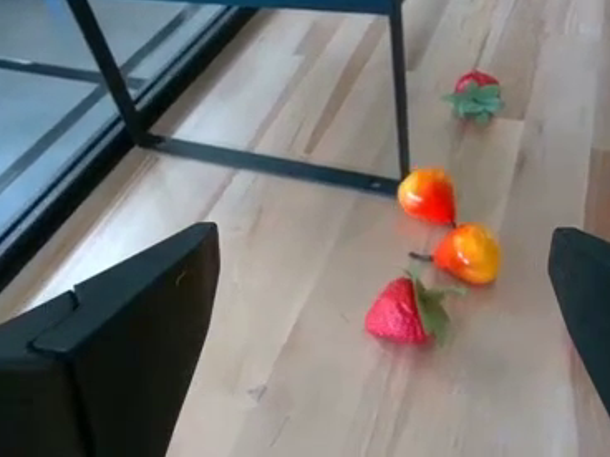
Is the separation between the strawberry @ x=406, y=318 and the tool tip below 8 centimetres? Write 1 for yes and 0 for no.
0
